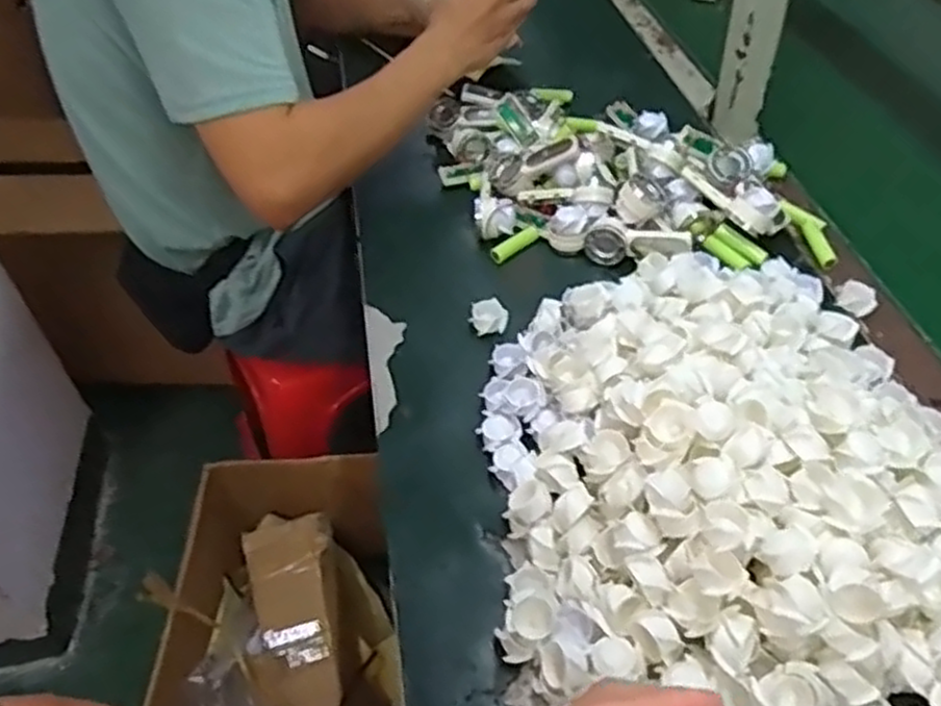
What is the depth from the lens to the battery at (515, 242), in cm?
73.2
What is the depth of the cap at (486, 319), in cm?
66.0
